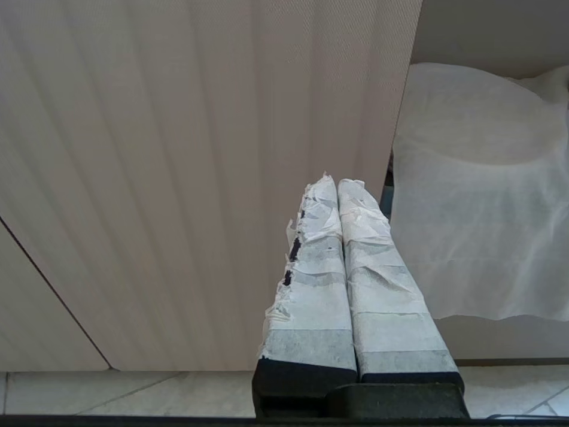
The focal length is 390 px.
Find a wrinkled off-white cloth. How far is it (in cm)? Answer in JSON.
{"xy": [538, 213], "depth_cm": 44.7}
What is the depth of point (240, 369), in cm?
68.5
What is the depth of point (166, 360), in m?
0.65
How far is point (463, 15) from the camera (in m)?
0.62
